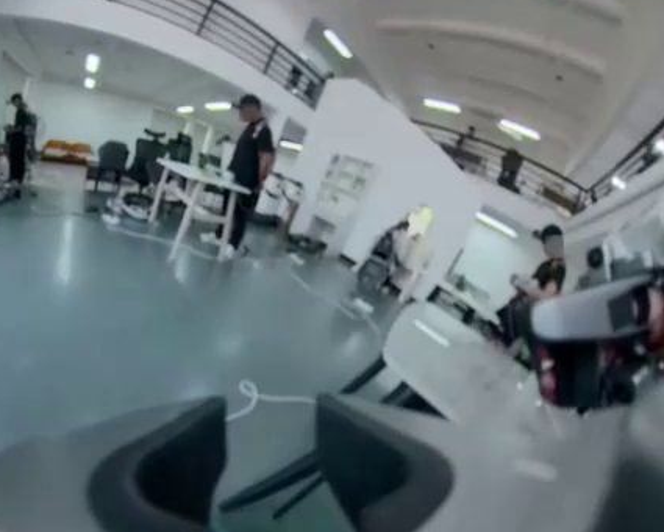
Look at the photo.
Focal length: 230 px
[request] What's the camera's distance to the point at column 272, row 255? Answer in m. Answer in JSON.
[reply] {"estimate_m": 2.92}
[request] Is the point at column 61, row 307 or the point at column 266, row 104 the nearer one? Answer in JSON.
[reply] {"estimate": "point at column 61, row 307"}
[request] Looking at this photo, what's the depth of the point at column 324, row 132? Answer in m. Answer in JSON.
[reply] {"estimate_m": 4.73}
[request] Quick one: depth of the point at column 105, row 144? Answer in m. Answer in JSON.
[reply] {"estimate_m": 1.93}
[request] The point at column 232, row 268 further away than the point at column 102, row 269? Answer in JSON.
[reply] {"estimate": true}
